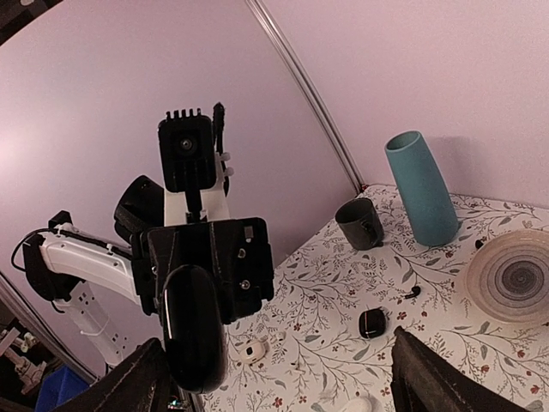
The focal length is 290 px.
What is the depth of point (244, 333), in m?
0.603
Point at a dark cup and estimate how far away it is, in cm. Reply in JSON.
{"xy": [363, 235], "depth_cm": 60.0}
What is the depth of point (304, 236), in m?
0.872
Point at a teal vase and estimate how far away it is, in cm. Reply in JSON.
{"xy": [418, 178], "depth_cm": 45.0}
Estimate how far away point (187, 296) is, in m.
0.103
